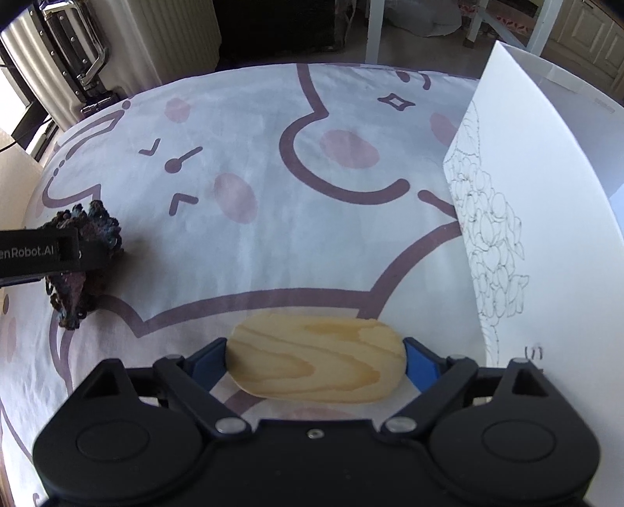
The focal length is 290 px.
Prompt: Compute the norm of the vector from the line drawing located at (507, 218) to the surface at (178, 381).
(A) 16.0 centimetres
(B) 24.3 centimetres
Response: (A)

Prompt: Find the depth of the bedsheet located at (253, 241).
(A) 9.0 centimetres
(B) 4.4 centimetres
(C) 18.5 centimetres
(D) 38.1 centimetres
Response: (C)

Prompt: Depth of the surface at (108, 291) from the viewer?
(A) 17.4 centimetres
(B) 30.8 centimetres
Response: (A)

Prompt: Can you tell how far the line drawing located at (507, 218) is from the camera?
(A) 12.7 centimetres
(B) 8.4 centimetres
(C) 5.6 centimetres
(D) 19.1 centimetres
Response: (A)

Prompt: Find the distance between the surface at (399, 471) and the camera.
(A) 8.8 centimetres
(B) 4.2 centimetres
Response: (B)

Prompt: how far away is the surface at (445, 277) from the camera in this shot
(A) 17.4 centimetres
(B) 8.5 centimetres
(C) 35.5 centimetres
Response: (A)

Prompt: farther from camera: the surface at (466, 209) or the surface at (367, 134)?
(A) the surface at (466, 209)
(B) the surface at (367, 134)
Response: (B)

